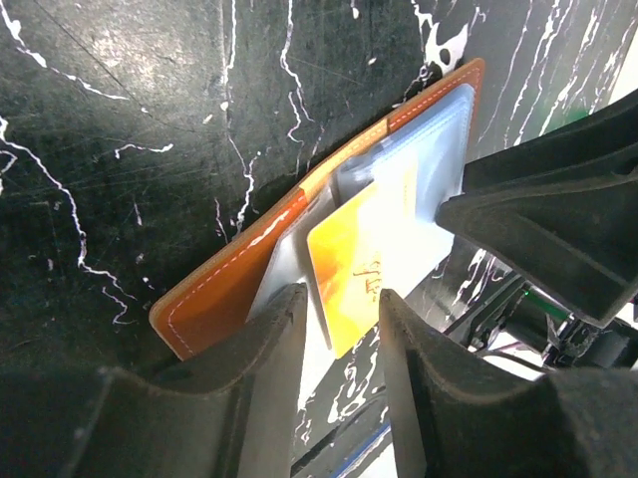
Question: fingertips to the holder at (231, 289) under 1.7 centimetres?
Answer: no

